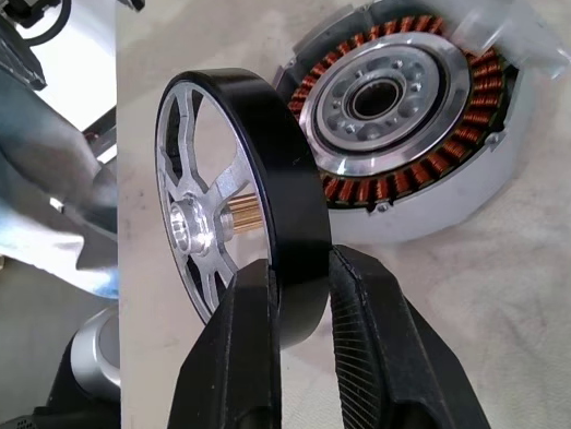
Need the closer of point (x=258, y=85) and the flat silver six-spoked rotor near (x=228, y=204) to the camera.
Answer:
Point (x=258, y=85) is closer.
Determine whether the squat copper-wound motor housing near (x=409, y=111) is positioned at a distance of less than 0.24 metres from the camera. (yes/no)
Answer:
Yes
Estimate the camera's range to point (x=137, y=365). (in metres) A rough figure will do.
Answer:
The depth is 0.20 metres.
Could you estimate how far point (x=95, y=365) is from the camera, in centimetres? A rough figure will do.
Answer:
Point (x=95, y=365) sits about 33 centimetres away.
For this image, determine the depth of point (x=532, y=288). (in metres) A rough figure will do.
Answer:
It's about 0.13 metres away.
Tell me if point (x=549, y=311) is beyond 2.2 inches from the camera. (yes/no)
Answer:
Yes
